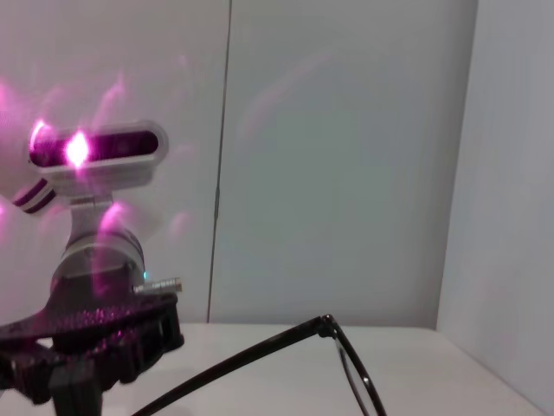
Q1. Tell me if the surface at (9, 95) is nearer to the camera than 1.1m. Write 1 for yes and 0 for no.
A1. 1

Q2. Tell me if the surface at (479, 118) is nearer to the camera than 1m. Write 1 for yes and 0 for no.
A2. 1

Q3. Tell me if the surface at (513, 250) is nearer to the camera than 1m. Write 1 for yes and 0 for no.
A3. 1

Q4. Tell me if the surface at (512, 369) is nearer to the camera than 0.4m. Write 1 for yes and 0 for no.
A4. 0

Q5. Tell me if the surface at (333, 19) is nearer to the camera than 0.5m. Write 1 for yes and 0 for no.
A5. 0

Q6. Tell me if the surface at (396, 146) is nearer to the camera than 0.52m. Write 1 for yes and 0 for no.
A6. 0

